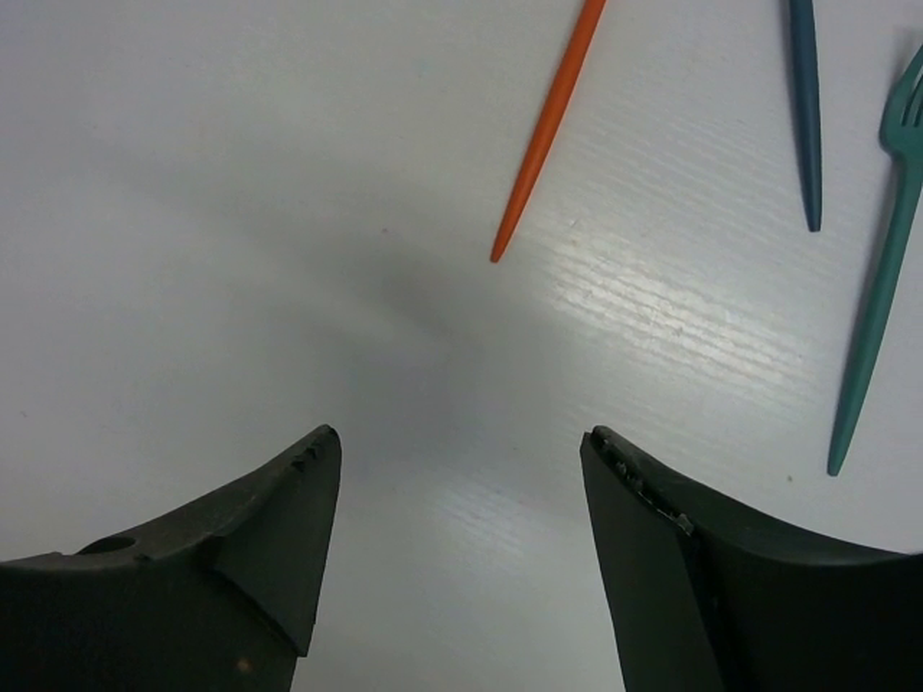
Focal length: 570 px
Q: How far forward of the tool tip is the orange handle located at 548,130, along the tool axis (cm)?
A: 13.4
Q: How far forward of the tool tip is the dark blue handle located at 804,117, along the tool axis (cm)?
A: 13.0
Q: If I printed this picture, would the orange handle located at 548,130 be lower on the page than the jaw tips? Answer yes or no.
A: No.
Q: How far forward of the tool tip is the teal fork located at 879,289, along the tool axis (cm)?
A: 8.2
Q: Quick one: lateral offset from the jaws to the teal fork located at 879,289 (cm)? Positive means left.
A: -16.9
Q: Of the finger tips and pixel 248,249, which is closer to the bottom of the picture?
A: The finger tips.
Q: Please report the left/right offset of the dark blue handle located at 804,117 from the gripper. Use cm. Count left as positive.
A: -13.7
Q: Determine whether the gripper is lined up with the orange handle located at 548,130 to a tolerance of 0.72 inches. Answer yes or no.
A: No.
